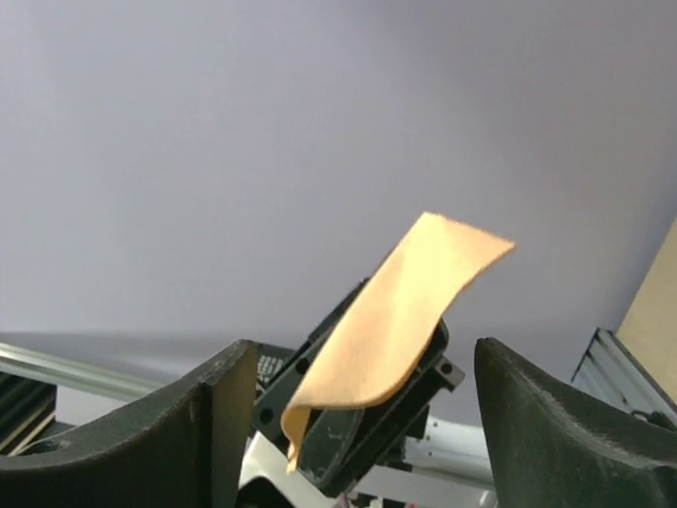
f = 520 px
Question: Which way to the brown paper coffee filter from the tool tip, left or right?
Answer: Right

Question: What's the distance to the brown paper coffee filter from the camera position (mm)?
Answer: 139 mm

